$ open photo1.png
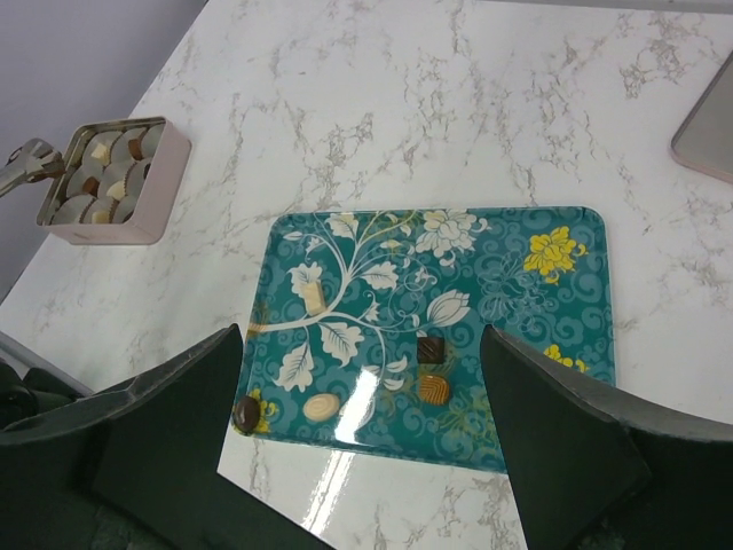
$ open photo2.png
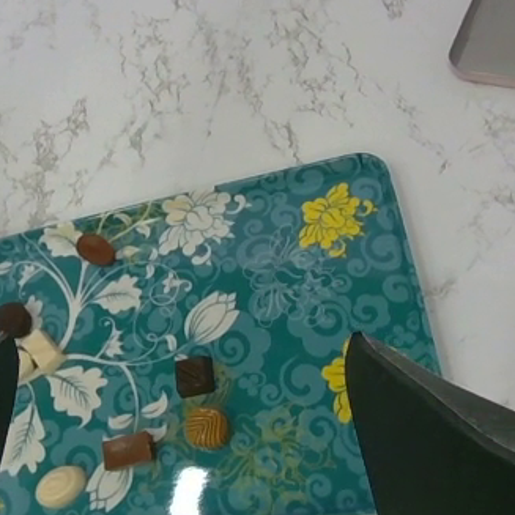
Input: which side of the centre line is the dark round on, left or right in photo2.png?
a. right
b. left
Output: b
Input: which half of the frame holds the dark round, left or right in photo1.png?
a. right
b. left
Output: b
